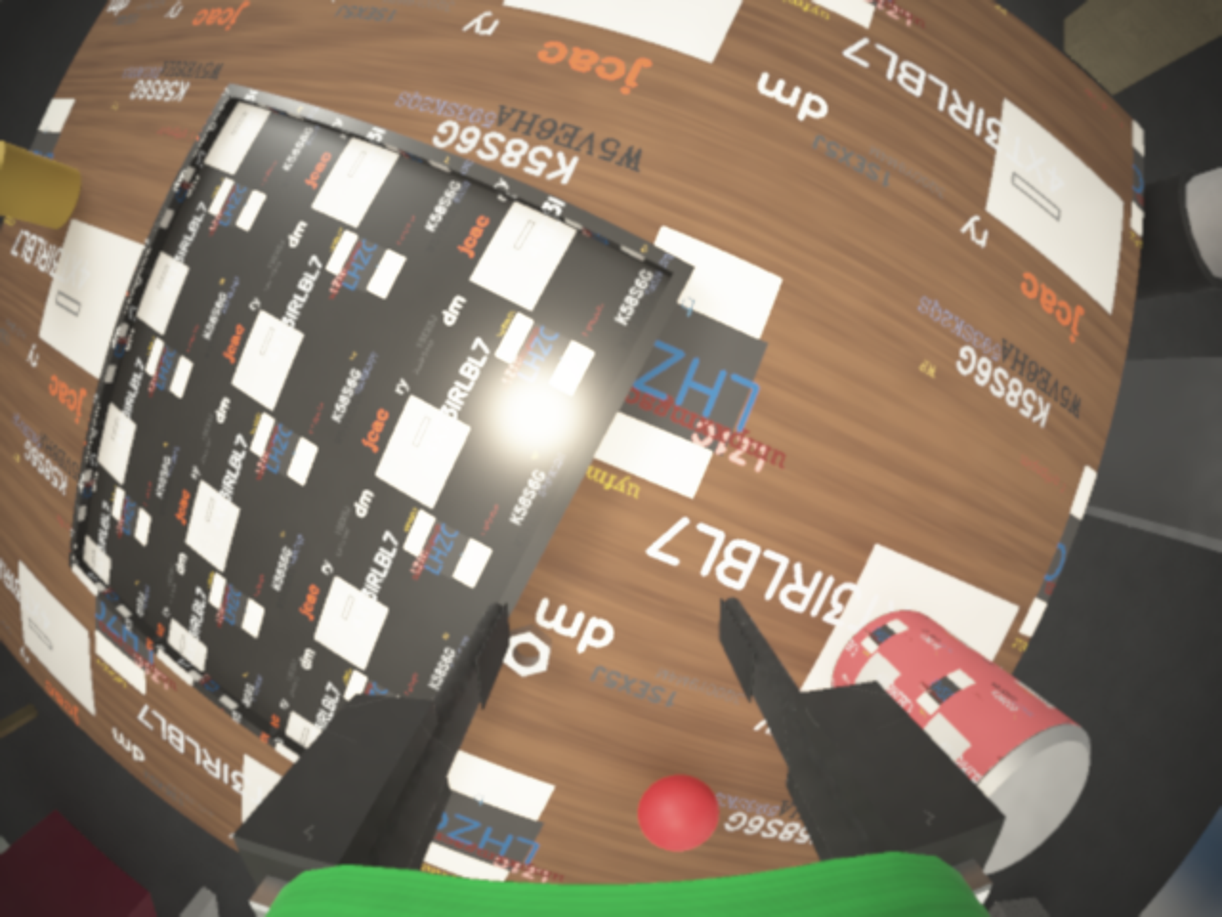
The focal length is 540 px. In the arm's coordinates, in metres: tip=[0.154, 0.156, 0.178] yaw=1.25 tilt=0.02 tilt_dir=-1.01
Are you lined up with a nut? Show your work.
Nut: pixel (527, 661)
Going straight down, the gripper lands at: (614, 549)
Error right in the picture ≈ -0.041 m
Error up in the picture ≈ -0.052 m
Picture right, in the arm's axes = (cos(yaw), sin(yaw)) = (cos(1.25), sin(1.25)) = (0.315, 0.949)
Picture up, in the arm's axes = (-sin(yaw), cos(yaw)) = (-0.949, 0.315)
Move = error right * picture right + error up * picture up = -0.041 * (0.315, 0.949) + (-0.052) * (-0.949, 0.315) = (0.036, -0.055) m
Goal = tip + move = (0.154, 0.156) + (0.036, -0.055) = (0.190, 0.101) m
Distance to move = sqrt(0.036^2 + (-0.055)^2) = 0.066 m
Lined up (within 0.02 m)? 0.066 >= 0.02, so no
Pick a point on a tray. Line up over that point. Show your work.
Tray: pixel (348, 407)
Going straight down, the gripper lands at: (614, 549)
Error right in the picture ≈ -0.117 m
Error up in the picture ≈ 0.064 m
Picture right, in the arm's axes = (cos(yaw), sin(yaw)) = (cos(1.25), sin(1.25)) = (0.315, 0.949)
Picture up, in the arm's axes = (-sin(yaw), cos(yaw)) = (-0.949, 0.315)
Move = error right * picture right + error up * picture up = -0.117 * (0.315, 0.949) + 0.064 * (-0.949, 0.315) = (-0.098, -0.091) m
Goal = tip + move = (0.154, 0.156) + (-0.098, -0.091) = (0.056, 0.065) m
Distance to move = sqrt((-0.098)^2 + (-0.091)^2) = 0.134 m
Lined up to begin with (within 0.02 m)? 0.134 >= 0.02, so no
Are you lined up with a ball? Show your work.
Ball: pixel (678, 812)
Going straight down, the gripper lands at: (614, 549)
Error right in the picture ≈ 0.027 m
Error up in the picture ≈ -0.119 m
Picture right, in the arm's axes = (cos(yaw), sin(yaw)) = (cos(1.25), sin(1.25)) = (0.315, 0.949)
Picture up, in the arm's axes = (-sin(yaw), cos(yaw)) = (-0.949, 0.315)
Move = error right * picture right + error up * picture up = 0.027 * (0.315, 0.949) + (-0.119) * (-0.949, 0.315) = (0.121, -0.012) m
Goal = tip + move = (0.154, 0.156) + (0.121, -0.012) = (0.275, 0.144) m
Distance to move = sqrt(0.121^2 + (-0.012)^2) = 0.122 m
Lined up (within 0.02 m)? 0.122 >= 0.02, so no
